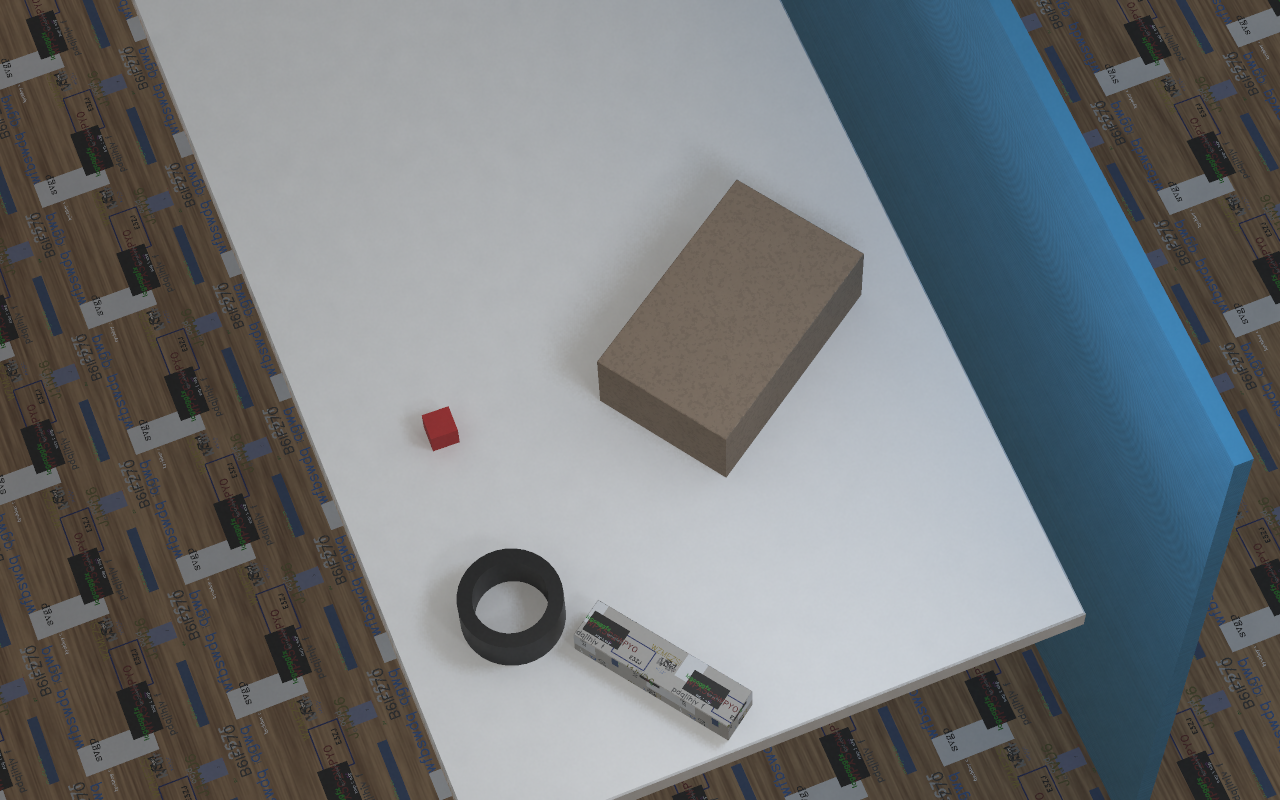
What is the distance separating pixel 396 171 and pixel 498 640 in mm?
572

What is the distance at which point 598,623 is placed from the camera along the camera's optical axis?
3584 millimetres

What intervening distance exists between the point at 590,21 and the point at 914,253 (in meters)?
0.585

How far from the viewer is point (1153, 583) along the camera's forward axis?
150.05 inches

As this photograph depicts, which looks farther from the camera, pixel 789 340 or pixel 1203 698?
pixel 1203 698

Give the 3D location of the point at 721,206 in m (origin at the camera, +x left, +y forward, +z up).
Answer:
(-0.084, 3.723, 0.199)

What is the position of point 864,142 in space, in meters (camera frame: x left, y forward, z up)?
(-0.269, 4.349, 0.309)

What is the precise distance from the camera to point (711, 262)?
3.695 metres

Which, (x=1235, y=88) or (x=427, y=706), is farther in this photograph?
(x=1235, y=88)

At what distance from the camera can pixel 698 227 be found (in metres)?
3.818

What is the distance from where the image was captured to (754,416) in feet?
12.003

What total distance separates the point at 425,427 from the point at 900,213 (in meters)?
0.838

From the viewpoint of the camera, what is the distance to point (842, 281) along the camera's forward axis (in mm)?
3682

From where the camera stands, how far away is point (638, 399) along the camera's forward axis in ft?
12.022

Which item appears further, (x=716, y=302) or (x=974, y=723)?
(x=974, y=723)

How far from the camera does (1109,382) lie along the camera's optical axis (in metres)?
3.695

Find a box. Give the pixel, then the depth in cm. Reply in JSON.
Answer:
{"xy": [663, 670], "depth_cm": 356.1}

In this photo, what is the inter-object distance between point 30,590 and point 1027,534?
4.693 feet
